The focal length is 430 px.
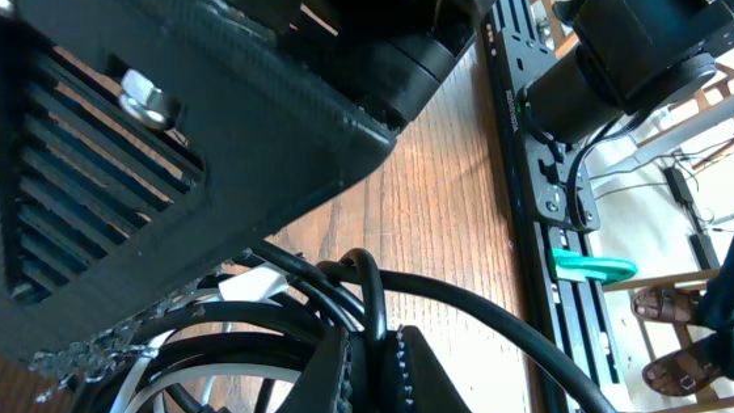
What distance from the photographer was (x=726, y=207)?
2.31m

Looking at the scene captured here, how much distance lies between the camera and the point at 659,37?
24.2 centimetres

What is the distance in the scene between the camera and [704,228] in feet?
6.96

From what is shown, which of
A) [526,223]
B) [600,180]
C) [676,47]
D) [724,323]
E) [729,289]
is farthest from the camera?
[600,180]

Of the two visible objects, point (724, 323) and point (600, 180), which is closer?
point (724, 323)

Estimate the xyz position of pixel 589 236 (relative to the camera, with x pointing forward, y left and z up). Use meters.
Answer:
(0.339, -0.180, -0.024)

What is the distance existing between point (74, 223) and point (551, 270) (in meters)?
0.29

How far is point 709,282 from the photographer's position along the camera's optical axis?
1.23m

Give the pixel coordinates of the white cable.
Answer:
[188,373]

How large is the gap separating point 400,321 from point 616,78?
208 millimetres

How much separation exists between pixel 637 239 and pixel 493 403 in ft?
6.26

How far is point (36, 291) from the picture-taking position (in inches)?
3.07

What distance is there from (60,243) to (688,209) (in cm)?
269.8

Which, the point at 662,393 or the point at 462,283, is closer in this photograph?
the point at 462,283

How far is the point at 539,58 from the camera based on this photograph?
40.5 centimetres

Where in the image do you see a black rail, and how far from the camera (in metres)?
[539,160], 0.339 metres

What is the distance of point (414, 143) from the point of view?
0.32 metres

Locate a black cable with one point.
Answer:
(372, 290)

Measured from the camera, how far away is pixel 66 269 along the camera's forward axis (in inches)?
2.80

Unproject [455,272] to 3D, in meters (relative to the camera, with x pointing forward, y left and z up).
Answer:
(0.289, -0.060, -0.044)
